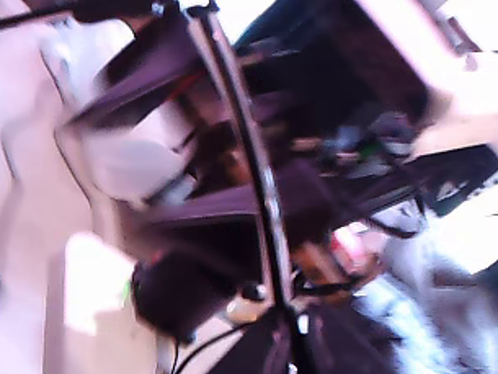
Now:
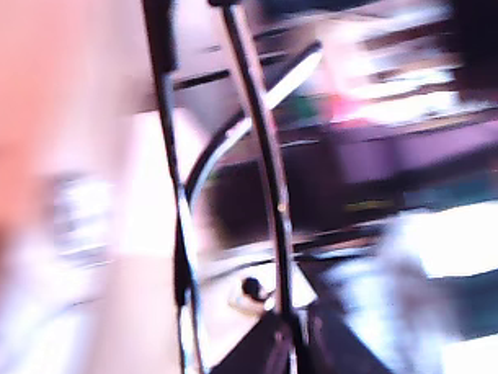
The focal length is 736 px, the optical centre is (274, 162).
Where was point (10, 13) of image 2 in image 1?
out of view
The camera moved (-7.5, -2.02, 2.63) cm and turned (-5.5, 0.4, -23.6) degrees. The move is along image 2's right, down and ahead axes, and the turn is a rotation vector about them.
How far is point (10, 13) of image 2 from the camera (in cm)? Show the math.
Same point in image 1: out of view, so can't triangulate
Estimated depth: about 39.0 cm
